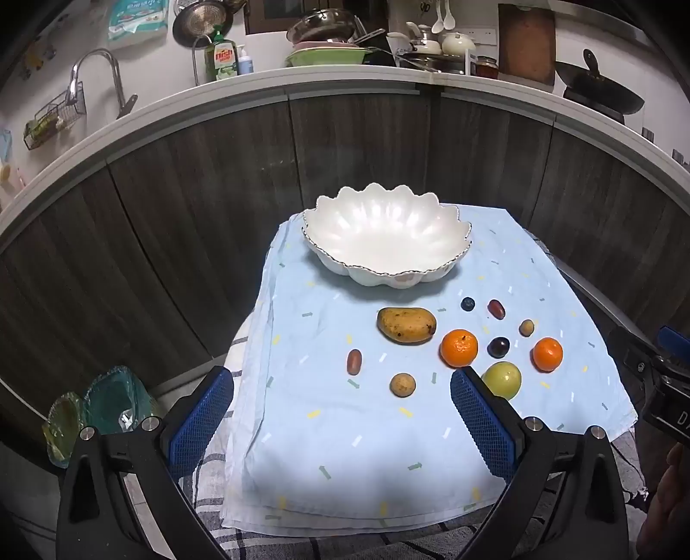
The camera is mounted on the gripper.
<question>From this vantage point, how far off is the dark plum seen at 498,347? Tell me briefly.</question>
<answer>Looks like 0.288 metres.</answer>
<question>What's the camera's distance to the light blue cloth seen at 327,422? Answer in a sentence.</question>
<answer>It's 0.257 metres away.</answer>
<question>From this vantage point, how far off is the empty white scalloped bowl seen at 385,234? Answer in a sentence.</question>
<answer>It's about 0.494 metres away.</answer>
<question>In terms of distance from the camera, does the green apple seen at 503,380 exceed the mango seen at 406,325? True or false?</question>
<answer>false</answer>
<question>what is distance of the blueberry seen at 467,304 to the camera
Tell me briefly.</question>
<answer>Somewhere near 0.356 metres.</answer>
